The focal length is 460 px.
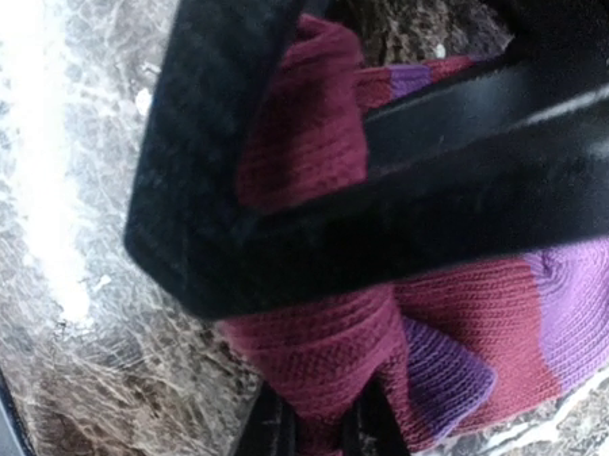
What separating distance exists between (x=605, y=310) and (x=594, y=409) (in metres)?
0.047

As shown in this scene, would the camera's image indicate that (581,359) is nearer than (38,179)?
No

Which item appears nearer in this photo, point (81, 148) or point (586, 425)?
point (81, 148)

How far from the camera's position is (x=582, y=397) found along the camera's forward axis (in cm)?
12.4

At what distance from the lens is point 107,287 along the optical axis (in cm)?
8.3

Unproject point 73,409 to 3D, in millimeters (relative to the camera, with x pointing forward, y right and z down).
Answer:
(83, -48, 37)

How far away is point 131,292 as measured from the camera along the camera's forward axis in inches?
3.31

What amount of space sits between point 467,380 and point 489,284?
0.072 ft

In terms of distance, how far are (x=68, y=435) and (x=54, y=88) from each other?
7.0 cm

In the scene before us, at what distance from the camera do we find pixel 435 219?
0.139 feet

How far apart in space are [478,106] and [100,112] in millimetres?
66

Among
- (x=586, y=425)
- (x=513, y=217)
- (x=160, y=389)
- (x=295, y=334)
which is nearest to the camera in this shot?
(x=513, y=217)

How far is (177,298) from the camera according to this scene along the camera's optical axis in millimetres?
56

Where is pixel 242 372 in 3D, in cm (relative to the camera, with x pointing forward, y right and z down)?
(9.2, -1.3, 3.0)

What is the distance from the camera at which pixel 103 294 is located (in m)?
0.083

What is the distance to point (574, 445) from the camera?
127mm

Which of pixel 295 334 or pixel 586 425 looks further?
pixel 586 425

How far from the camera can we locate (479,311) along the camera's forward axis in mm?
96

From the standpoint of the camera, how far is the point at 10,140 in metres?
0.074

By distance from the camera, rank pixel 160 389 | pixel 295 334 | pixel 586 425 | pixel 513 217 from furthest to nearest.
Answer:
1. pixel 586 425
2. pixel 160 389
3. pixel 295 334
4. pixel 513 217

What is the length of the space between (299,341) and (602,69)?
0.066 metres

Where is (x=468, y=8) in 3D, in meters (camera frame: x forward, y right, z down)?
(0.096, 0.039, -0.052)
